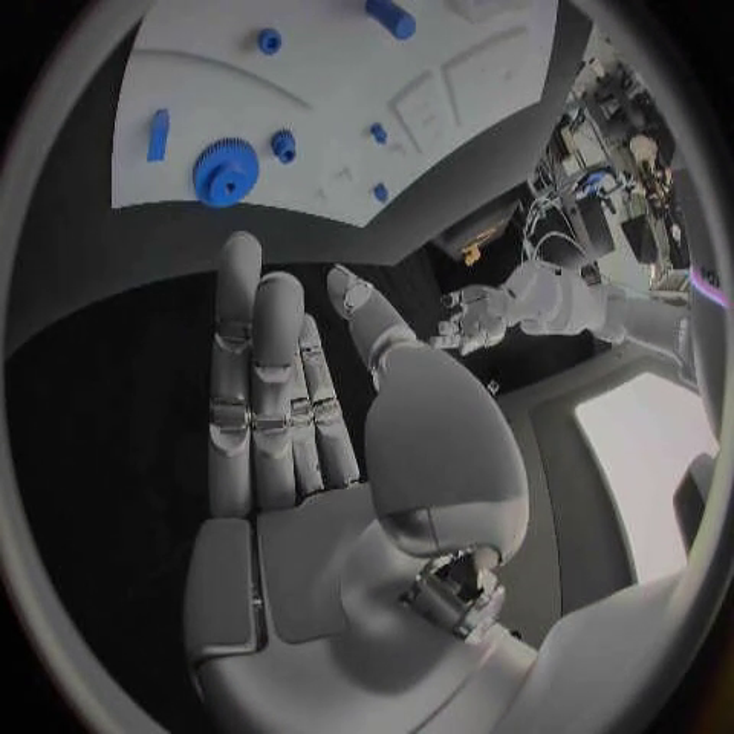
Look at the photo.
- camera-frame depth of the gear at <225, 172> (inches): 4.5
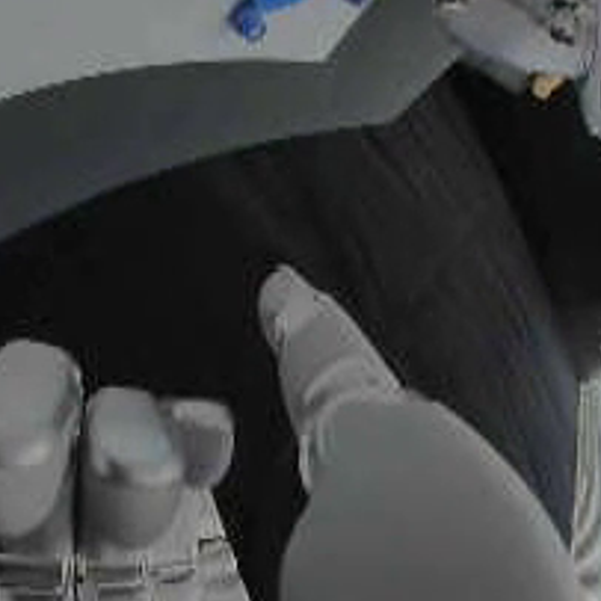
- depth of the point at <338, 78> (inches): 19.3
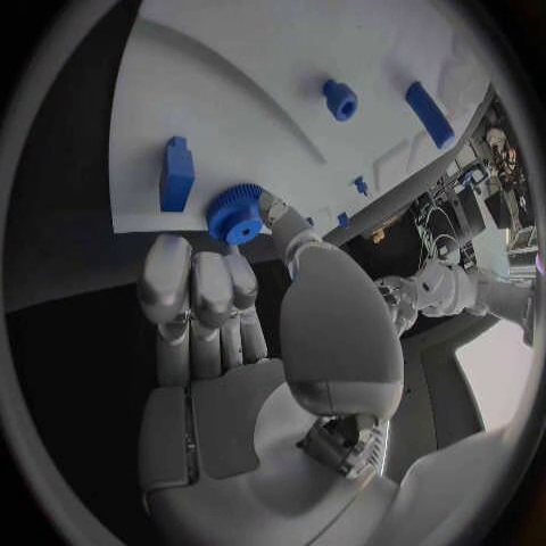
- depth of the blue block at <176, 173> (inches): 2.0
